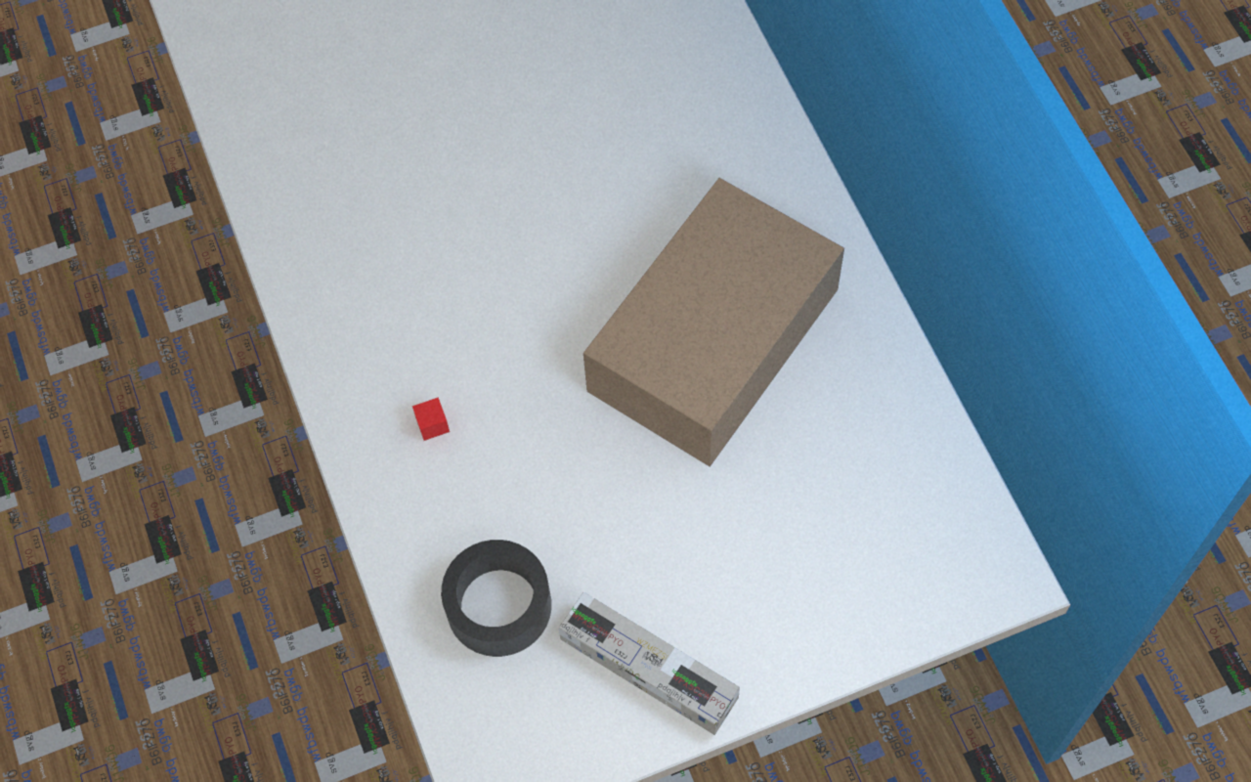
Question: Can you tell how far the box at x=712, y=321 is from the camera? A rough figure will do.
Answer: I'd estimate 6 feet.

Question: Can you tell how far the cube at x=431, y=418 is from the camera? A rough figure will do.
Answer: I'd estimate 6 feet.

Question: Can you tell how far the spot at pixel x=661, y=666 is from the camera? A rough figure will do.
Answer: I'd estimate 6 feet.

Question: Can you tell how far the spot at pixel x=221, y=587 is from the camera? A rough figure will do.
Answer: I'd estimate 9 feet.

